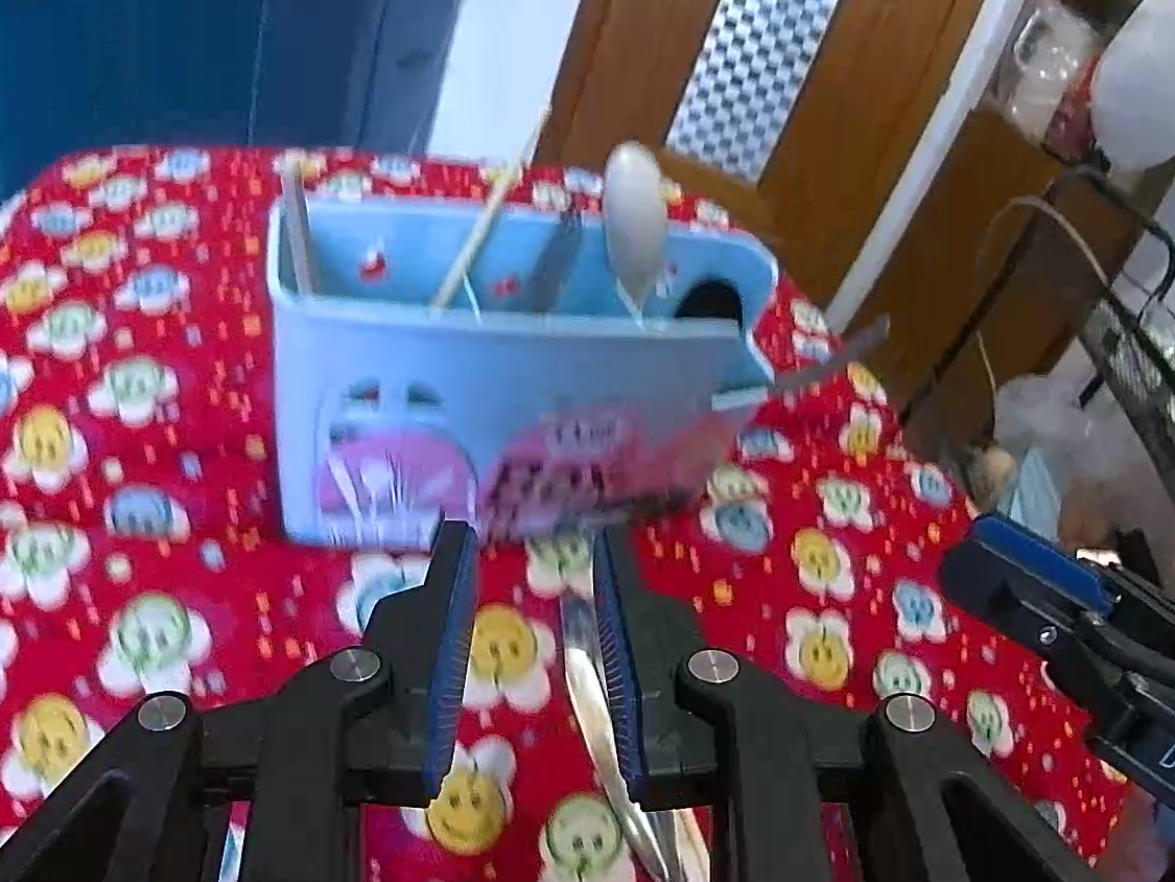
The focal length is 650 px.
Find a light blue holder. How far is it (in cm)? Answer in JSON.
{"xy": [512, 420], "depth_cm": 19.9}
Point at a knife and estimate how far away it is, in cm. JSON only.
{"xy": [662, 845], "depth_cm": 16.5}
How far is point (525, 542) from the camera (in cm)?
24.9
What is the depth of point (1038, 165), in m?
0.823
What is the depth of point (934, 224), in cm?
117.9
